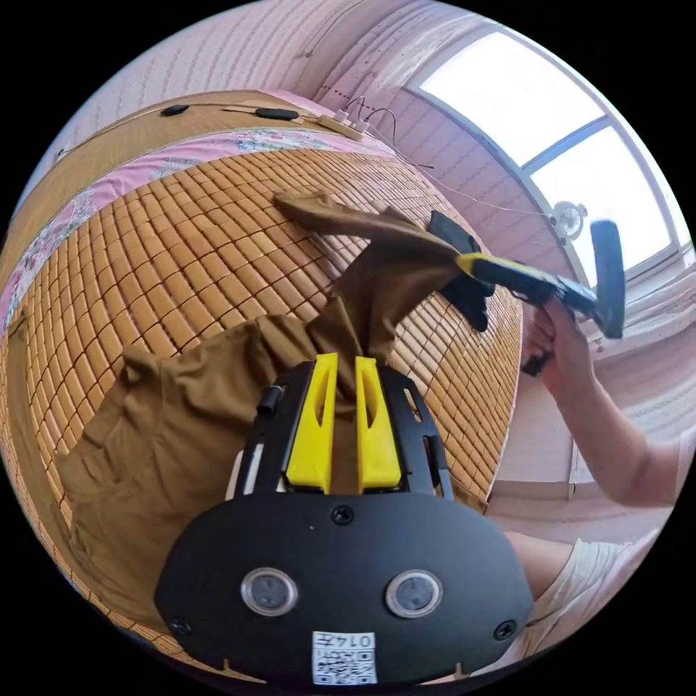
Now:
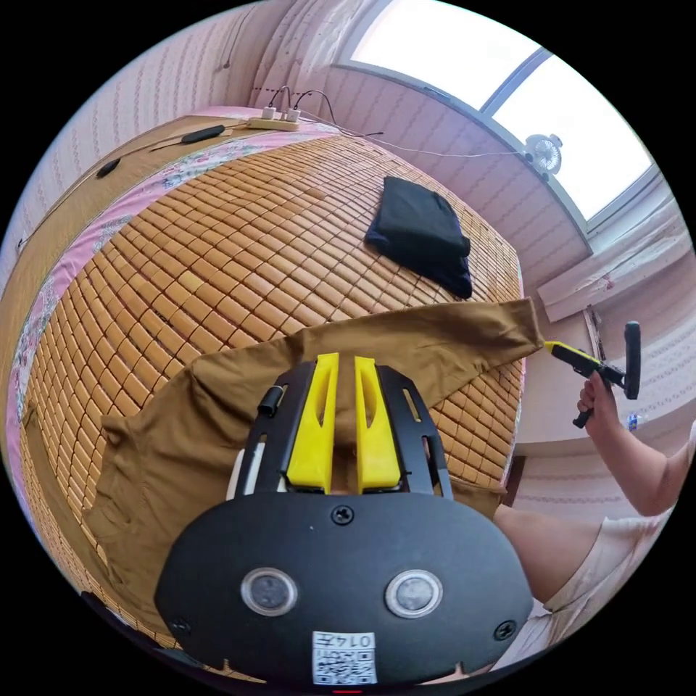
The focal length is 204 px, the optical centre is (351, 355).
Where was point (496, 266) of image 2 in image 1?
[505, 311]
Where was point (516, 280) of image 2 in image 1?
[518, 327]
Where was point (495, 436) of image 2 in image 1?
[487, 452]
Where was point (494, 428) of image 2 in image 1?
[487, 444]
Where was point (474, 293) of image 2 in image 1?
[486, 329]
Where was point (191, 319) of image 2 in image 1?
[261, 277]
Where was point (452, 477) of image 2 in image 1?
[452, 478]
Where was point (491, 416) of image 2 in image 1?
[486, 434]
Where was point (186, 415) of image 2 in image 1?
[236, 370]
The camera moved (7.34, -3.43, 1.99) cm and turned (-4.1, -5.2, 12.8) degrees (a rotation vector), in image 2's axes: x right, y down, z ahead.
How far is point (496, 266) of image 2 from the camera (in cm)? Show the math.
Same point in image 1: (505, 311)
Lens distortion: too large to triangulate
Depth by eye ≈ 41.8 cm
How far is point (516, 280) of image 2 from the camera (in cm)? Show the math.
Same point in image 1: (518, 327)
Lens distortion: too large to triangulate
Depth by eye ≈ 44.4 cm
